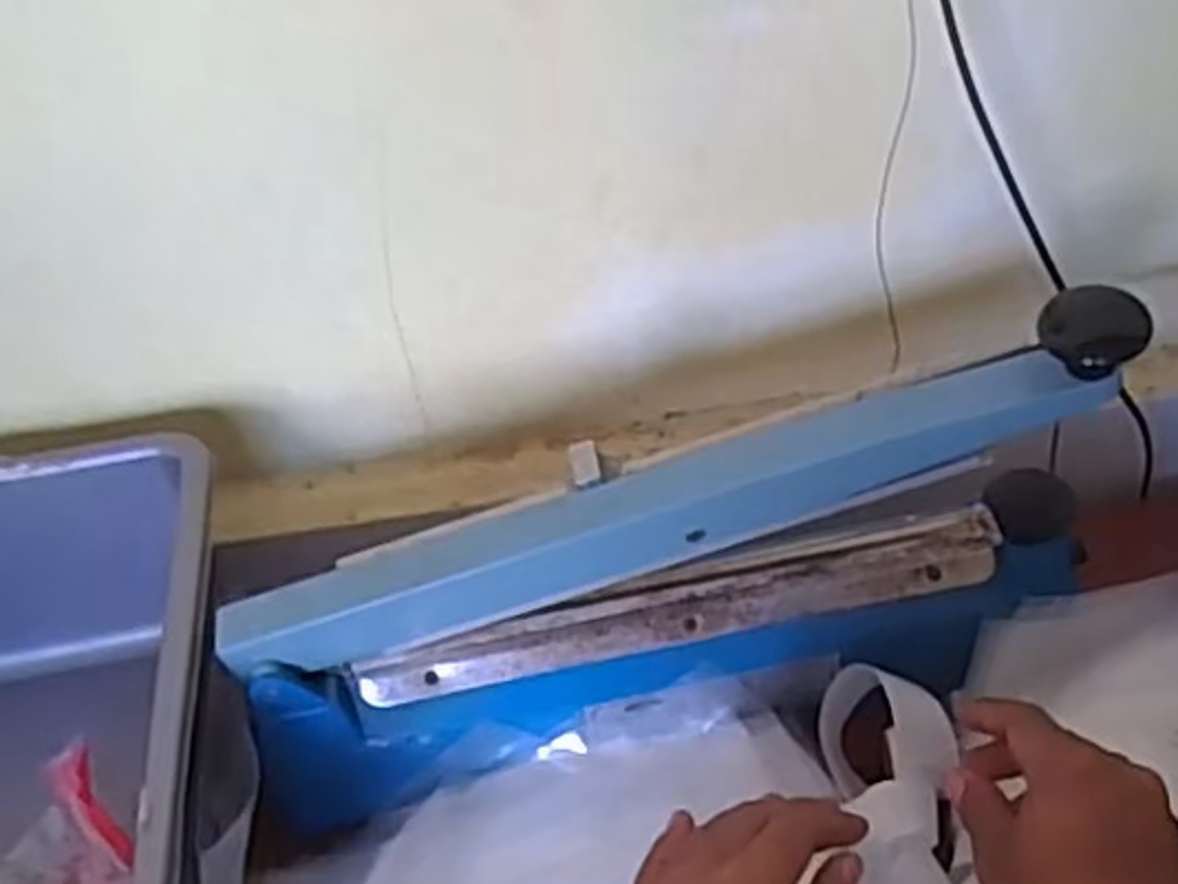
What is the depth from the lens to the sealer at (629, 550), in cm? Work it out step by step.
Edges: (229, 668), (1151, 327)
Real span across the view ≈ 44.1 cm
Apparent span = √((1151 - 229)² + (668 - 327)²) = 983 px
Focal length ≈ 1250 px
Depth = focal length · real span / apparent span = 1250 · 44.1 / 983 = 56.1 cm
